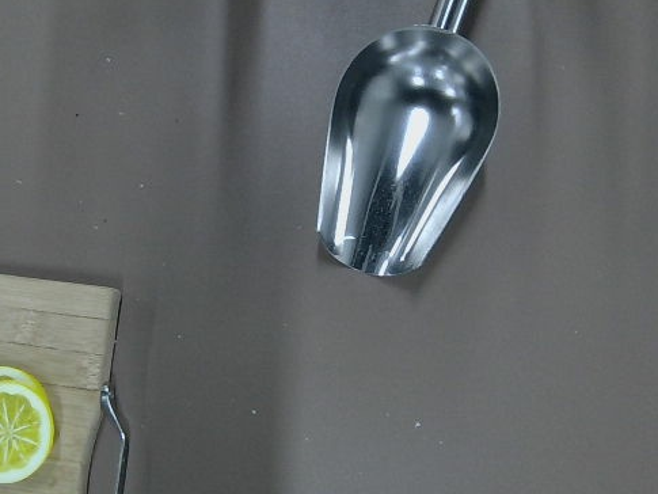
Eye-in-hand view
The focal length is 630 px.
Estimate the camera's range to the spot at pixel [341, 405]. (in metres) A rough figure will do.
About 0.39 metres.
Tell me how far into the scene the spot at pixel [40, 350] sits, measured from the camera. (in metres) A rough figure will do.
About 0.39 metres.
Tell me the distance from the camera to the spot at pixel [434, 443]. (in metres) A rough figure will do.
About 0.39 metres.
